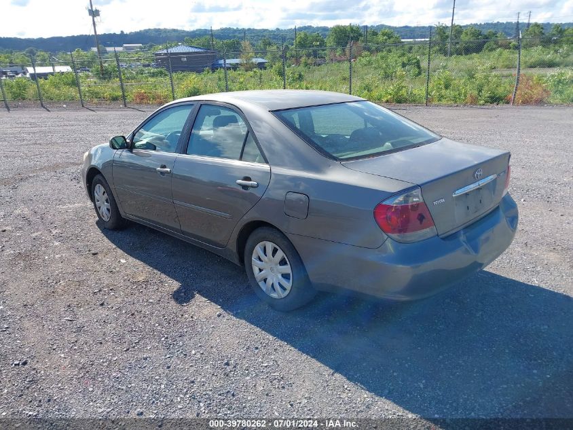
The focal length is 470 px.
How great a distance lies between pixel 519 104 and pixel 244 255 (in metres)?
15.2

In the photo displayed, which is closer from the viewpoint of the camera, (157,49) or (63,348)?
(63,348)

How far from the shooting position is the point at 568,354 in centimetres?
309

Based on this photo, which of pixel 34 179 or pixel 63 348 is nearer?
pixel 63 348

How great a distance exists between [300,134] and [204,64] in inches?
813

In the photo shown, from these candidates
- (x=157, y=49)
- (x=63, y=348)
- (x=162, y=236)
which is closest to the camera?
(x=63, y=348)

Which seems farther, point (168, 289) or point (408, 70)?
point (408, 70)

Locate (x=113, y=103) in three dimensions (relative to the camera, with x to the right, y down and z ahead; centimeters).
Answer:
(-809, -519, 2201)

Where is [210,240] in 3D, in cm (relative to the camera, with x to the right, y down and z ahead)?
(-68, 22, 423)

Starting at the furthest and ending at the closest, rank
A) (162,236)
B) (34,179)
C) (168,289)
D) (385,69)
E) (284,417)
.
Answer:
1. (385,69)
2. (34,179)
3. (162,236)
4. (168,289)
5. (284,417)

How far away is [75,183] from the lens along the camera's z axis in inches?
320

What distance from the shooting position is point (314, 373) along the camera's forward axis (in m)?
3.07

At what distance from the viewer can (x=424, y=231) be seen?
3.00m

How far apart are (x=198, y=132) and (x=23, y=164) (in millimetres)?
7267

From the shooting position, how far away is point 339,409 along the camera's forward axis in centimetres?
275

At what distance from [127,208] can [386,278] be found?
3315 millimetres

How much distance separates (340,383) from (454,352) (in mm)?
839

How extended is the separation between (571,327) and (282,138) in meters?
2.52

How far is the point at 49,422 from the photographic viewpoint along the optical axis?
9.03ft

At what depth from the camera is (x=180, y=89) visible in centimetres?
2247

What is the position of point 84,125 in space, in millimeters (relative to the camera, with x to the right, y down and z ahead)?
(-6660, -2955, 15567)

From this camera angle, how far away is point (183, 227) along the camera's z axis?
14.7ft

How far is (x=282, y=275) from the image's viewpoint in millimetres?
3678
